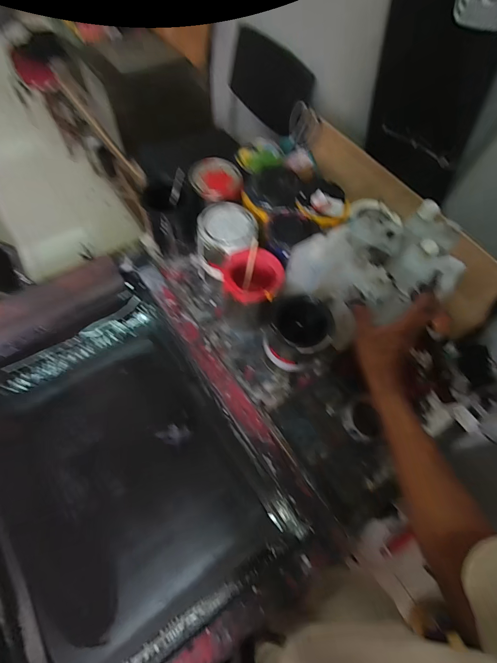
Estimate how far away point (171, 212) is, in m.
0.641
